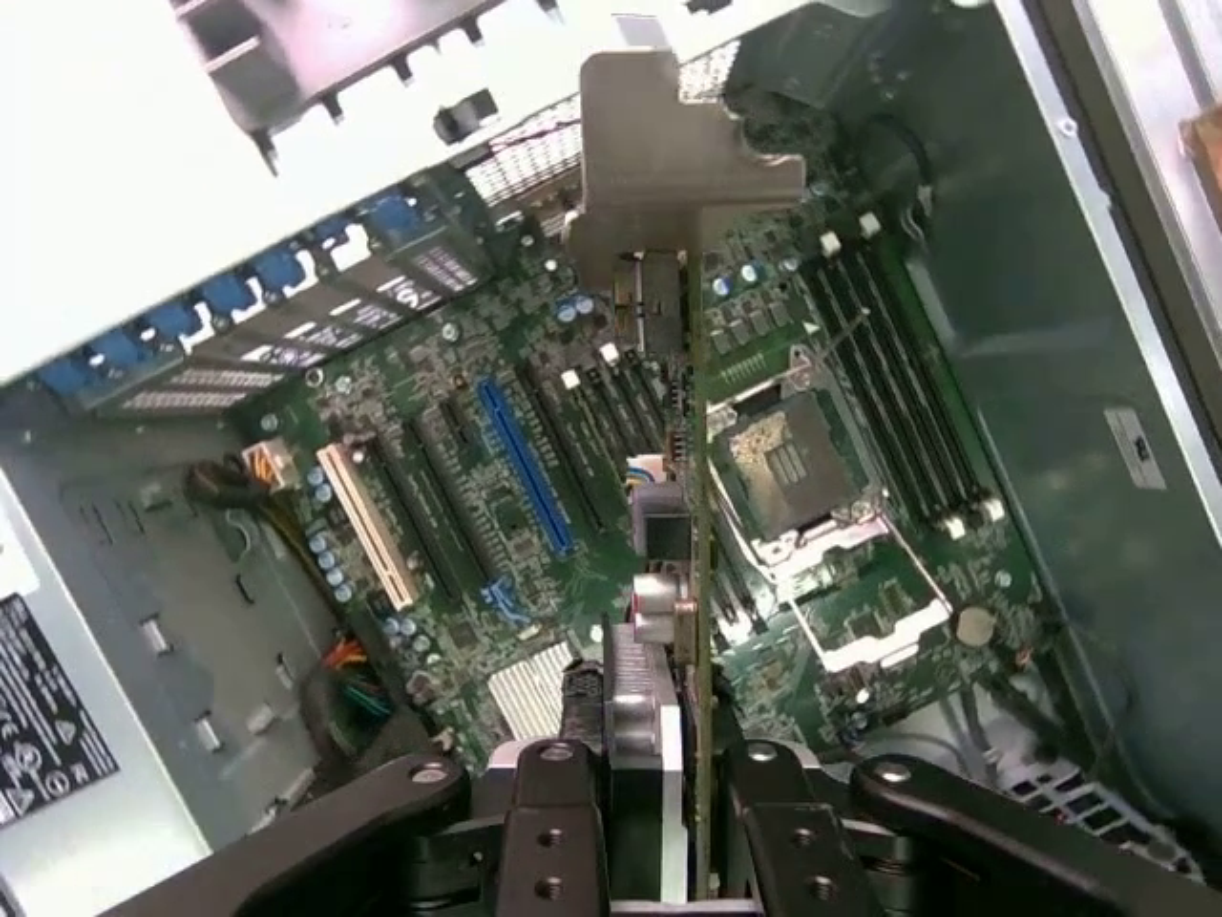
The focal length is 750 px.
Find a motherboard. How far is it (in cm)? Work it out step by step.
Position in the image: (468, 457)
Edge pixels: (354, 621), (954, 383)
Apparent span = √((954 - 354)² + (621 - 383)²) = 645 px
Real span ≈ 31.5 cm
Distance = focal length × real span / apparent span = 750 × 31.5 / 645 = 36.6 cm
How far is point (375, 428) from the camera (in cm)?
37.0
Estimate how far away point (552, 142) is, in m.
0.284
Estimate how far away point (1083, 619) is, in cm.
35.0
